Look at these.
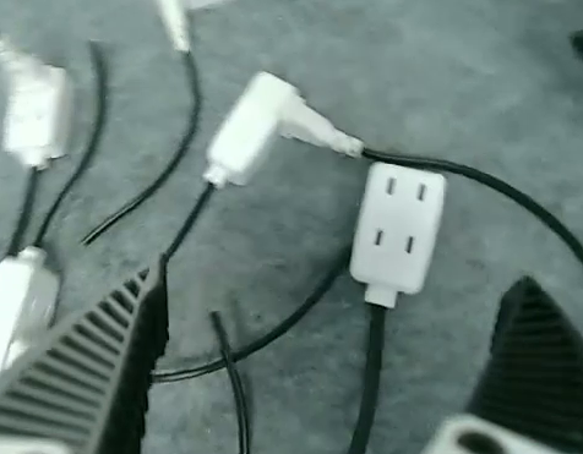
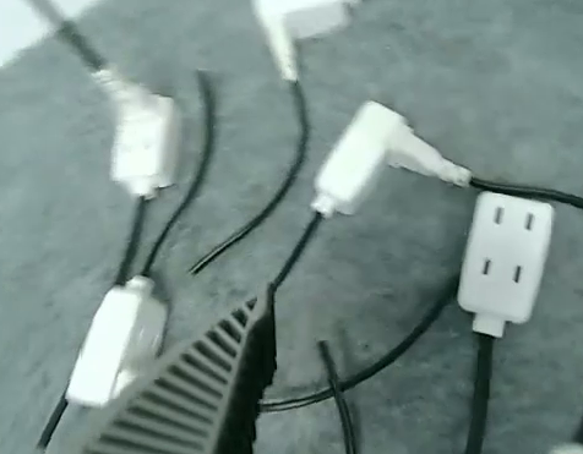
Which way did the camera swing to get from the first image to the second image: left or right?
left
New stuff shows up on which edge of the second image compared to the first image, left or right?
left
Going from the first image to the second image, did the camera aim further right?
no
